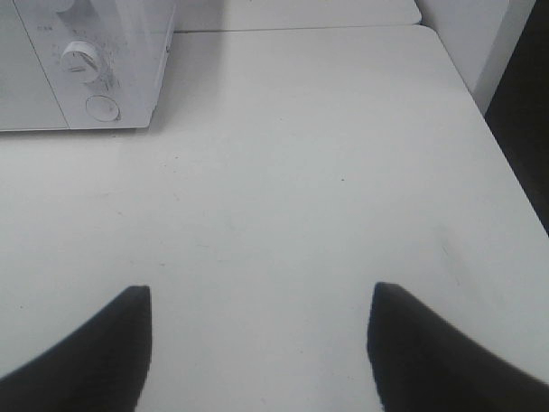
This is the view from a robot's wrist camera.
Q: Want the white round plastic knob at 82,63 farther from the image centre? Push it from which side, left or right?
A: Right
Q: Relative to the white round plastic knob, is a leftward gripper move in the camera view a move away from or toward it?
A: Toward
Q: Left or right: which direction should I push the round button at 102,107 to close its gap with the photo's centre line?
A: Right
